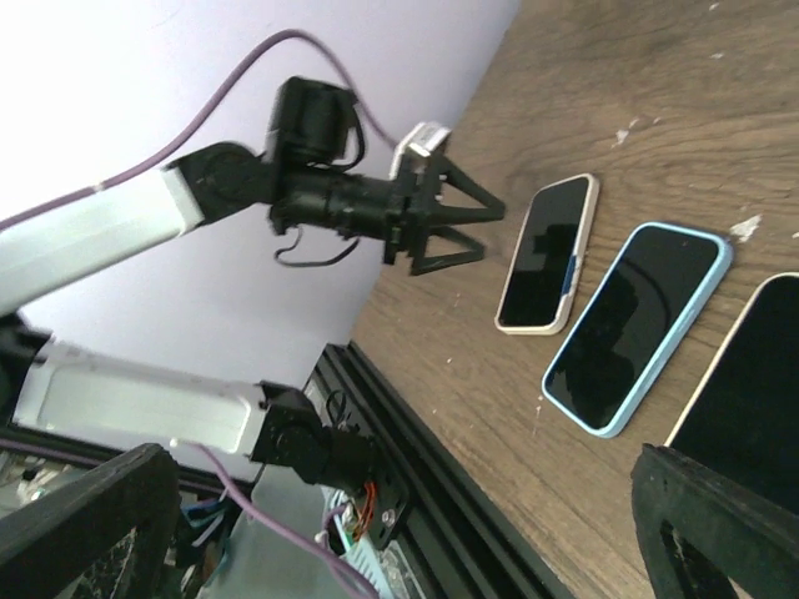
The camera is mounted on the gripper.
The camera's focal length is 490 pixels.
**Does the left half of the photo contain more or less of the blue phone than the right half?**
less

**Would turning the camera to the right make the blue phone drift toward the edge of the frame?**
no

